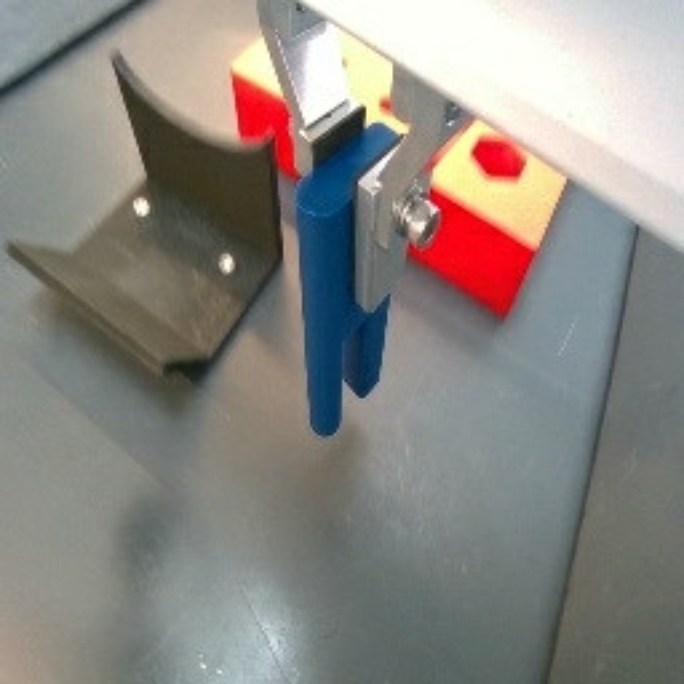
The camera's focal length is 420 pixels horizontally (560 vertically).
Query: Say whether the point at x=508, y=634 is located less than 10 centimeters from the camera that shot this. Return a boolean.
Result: False
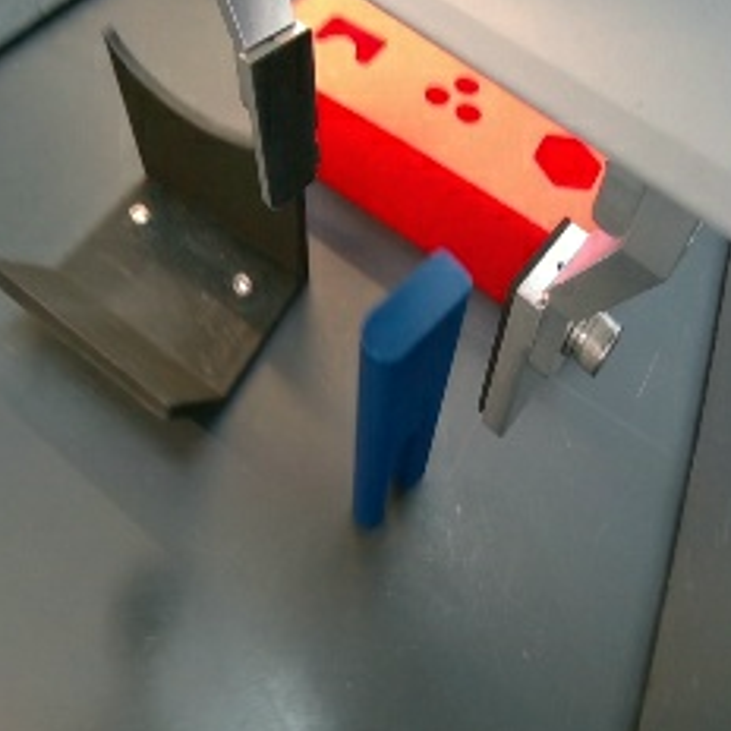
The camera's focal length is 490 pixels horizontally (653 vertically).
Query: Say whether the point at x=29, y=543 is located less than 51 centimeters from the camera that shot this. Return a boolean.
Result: True
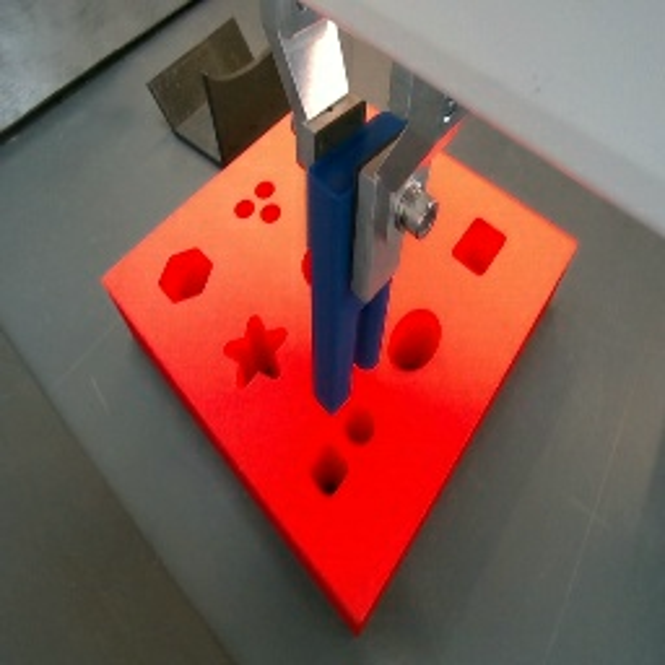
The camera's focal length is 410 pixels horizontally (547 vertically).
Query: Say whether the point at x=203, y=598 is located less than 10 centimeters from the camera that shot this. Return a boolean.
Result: False
